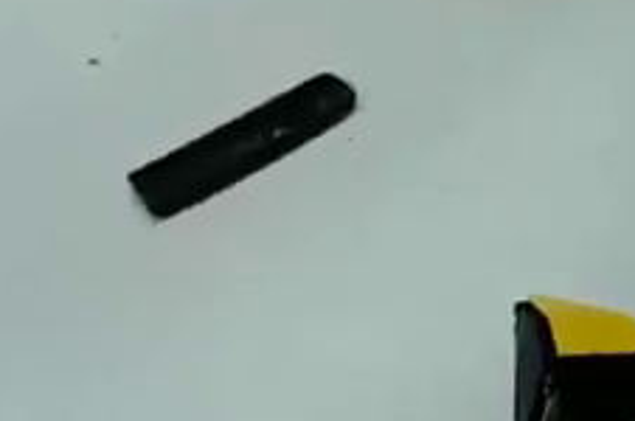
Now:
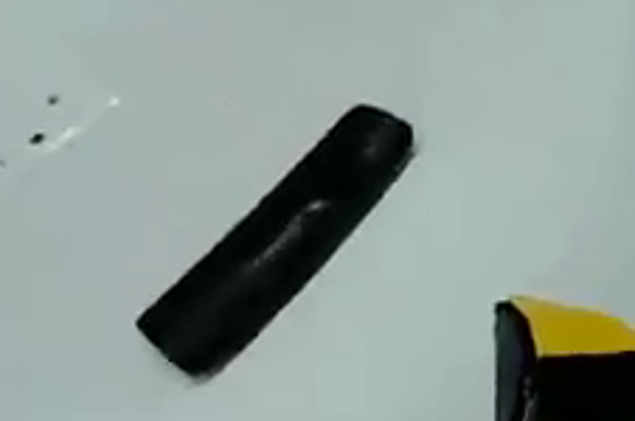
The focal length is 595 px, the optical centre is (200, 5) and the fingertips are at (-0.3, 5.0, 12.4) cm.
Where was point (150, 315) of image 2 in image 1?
[139, 173]
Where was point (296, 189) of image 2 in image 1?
[264, 118]
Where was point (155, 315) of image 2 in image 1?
[143, 174]
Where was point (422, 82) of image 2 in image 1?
[382, 72]
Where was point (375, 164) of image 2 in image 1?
[322, 113]
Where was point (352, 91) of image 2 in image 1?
[329, 68]
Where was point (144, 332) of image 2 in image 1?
[132, 182]
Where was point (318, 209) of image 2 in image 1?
[279, 134]
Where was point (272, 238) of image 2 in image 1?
[238, 144]
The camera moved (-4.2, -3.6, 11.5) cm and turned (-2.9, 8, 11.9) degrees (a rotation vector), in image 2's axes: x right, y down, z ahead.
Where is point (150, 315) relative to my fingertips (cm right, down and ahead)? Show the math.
Same point in image 1: (139, 173)
Lens distortion: too large to triangulate
Estimated depth ~ 22.5 cm
Right of the camera ~ -2.1 cm
Down from the camera ~ 13.0 cm
From the fingertips = (right, down, depth) - fingertips = (-2.1, 13.0, 22.5) - (-0.3, 5.0, 12.4) = (-1.8, 8.0, 10.1) cm
Would closing now pinch that exact spot? no
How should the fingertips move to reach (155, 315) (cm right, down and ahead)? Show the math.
Same point in image 1: (143, 174)
Lens distortion: too large to triangulate
Estimated depth ~ 22.5 cm
Right of the camera ~ -1.9 cm
Down from the camera ~ 13.0 cm
From the fingertips = (right, down, depth) - fingertips = (-1.9, 13.0, 22.5) - (-0.3, 5.0, 12.4) = (-1.6, 8.0, 10.1) cm
Would closing now pinch that exact spot? no
